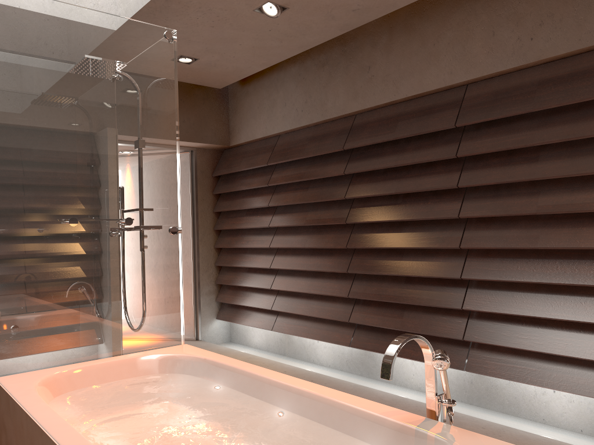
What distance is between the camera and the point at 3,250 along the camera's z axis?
7.32 ft

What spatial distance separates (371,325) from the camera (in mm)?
3761

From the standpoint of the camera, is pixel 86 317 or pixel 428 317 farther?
pixel 428 317

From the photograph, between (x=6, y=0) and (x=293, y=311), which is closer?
(x=6, y=0)

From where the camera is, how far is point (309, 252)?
173 inches

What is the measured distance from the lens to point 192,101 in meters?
5.07

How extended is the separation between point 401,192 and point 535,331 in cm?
121

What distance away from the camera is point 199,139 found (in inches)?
201

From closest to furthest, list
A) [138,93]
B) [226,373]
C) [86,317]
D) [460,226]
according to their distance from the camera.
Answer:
[226,373] → [86,317] → [138,93] → [460,226]

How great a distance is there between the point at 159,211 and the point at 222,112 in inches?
110

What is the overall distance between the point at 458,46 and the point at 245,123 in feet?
7.87

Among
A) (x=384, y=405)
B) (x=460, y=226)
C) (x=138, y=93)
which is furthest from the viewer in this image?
(x=460, y=226)

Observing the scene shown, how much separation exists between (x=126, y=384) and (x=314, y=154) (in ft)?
8.08

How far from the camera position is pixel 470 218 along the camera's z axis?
324 centimetres

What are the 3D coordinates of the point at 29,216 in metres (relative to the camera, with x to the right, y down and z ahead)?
(-1.20, -0.02, 2.30)

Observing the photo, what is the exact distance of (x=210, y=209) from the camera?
544 cm

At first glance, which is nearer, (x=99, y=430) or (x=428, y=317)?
(x=99, y=430)

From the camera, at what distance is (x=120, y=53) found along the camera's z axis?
2.60m

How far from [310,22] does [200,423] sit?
8.82ft

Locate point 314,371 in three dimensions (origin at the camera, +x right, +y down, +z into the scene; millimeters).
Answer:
(146, 1231, 4257)

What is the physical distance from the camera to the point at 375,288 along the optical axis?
3.77 m

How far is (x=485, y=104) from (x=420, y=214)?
795 mm

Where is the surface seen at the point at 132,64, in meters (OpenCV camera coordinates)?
(-0.84, -0.81, 2.63)
